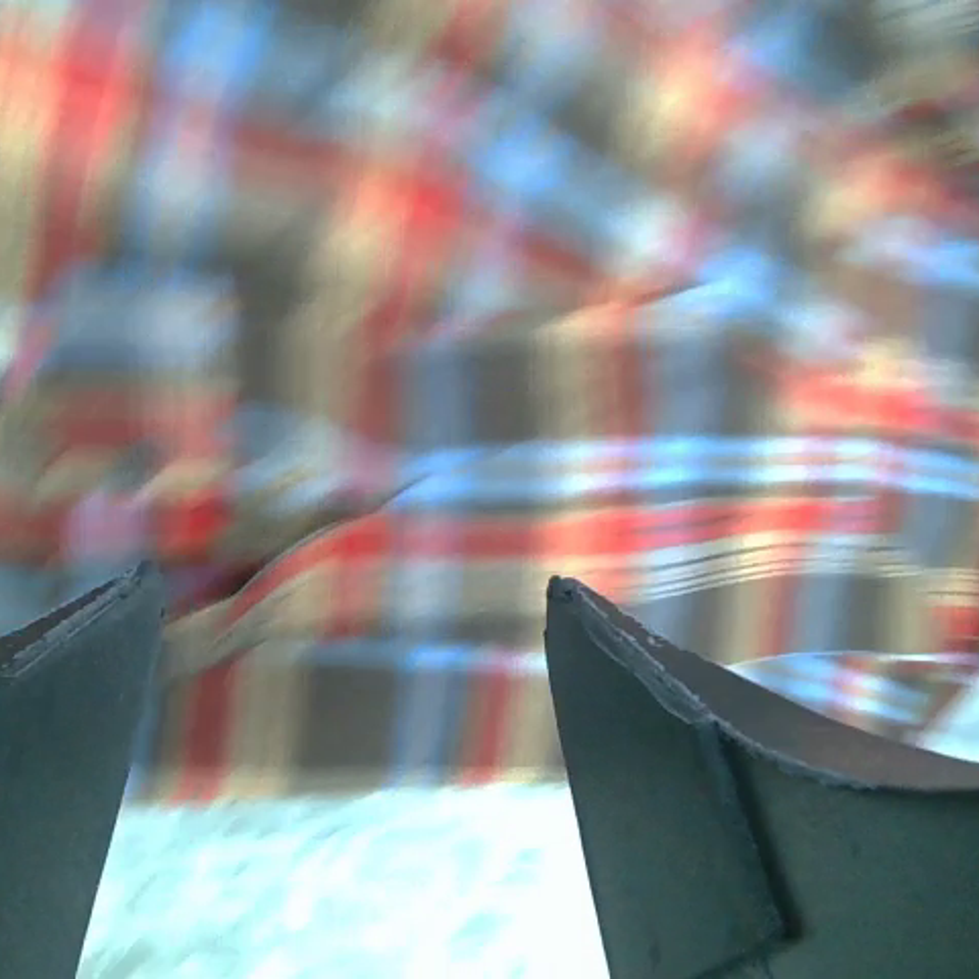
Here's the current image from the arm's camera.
What is the current distance between the fingertips and the plaid cloth at (382, 315)? Answer in mm. Return JSON.
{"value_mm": 170}
